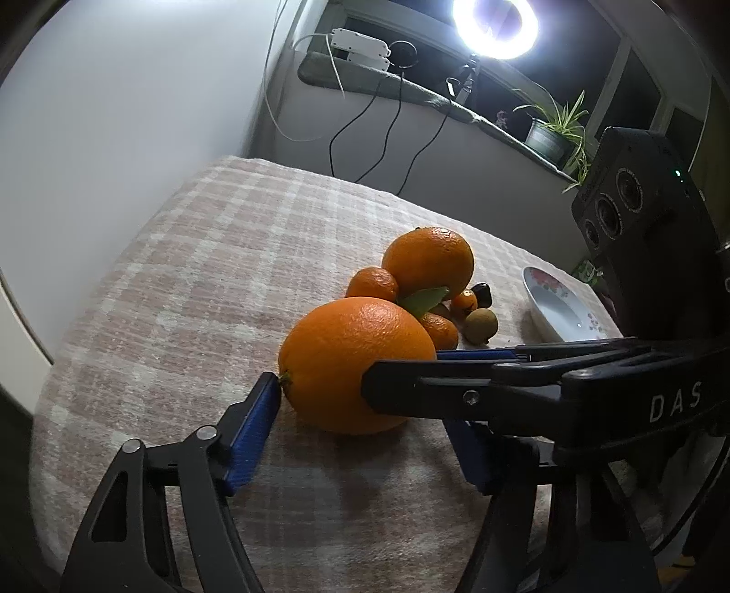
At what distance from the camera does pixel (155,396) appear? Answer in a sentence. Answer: Along the camera's viewing axis, pixel (155,396) is 10.5 cm out.
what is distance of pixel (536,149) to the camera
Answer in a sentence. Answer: Pixel (536,149) is at a depth of 63.6 cm.
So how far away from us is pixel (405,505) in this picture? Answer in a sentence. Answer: The range from the camera to pixel (405,505) is 11.1 cm.
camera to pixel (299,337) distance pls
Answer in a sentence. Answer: Measured from the camera, pixel (299,337) is 10.8 cm away.
